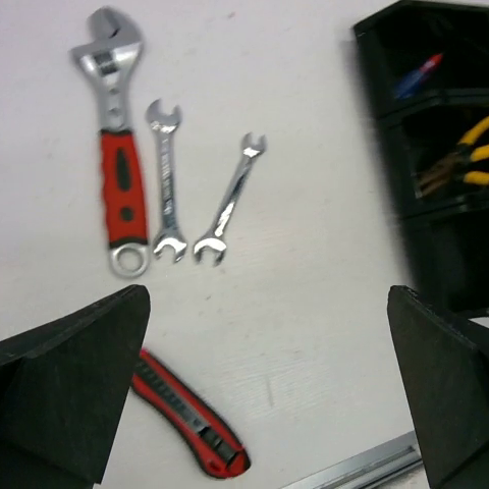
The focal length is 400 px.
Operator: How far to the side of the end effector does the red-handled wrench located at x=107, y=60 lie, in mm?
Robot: Something like 154 millimetres to the left.
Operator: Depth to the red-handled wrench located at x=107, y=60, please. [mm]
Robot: The red-handled wrench located at x=107, y=60 sits about 359 millimetres away.
